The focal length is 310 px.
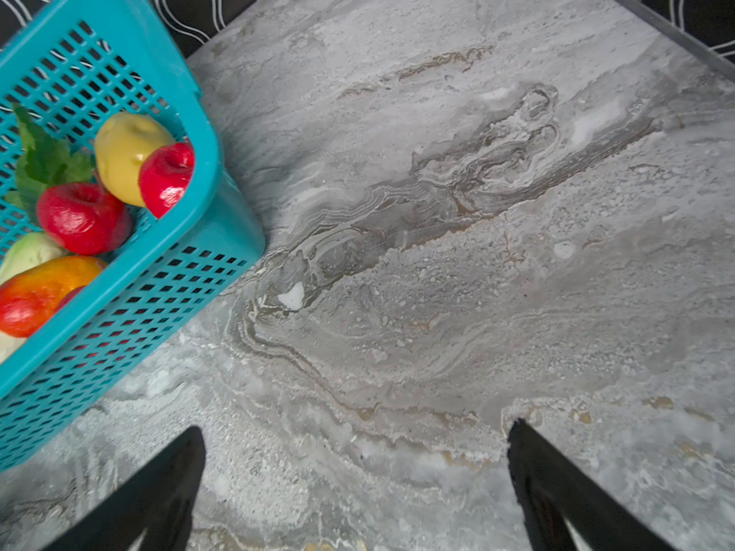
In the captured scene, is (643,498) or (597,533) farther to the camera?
(643,498)

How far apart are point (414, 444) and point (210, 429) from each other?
14.5cm

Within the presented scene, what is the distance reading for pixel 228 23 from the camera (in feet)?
1.172

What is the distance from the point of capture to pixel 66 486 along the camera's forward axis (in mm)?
243

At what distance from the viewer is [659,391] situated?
0.518 ft

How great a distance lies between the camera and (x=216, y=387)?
8.92 inches

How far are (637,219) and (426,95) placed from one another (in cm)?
15.9

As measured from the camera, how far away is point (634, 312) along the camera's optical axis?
16.8 cm

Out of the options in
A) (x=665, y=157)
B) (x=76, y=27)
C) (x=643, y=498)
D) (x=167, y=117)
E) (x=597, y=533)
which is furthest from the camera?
(x=167, y=117)

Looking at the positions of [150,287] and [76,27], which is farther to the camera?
[76,27]

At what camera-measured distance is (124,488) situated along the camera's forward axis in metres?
0.069

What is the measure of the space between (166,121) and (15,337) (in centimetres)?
22.1

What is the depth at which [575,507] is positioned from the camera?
0.238 feet

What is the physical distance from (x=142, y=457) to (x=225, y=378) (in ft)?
0.284

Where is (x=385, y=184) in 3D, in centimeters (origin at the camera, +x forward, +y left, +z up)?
(22.9, -1.3, 6.4)

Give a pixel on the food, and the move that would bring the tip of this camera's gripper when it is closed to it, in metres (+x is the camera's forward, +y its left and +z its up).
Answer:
[81,217], offset (0.144, 0.226, 0.092)

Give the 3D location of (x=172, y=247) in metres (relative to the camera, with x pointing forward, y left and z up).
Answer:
(0.158, 0.102, 0.014)

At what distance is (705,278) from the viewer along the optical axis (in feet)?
0.536

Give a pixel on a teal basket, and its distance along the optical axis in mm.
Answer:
(99, 343), 185 mm
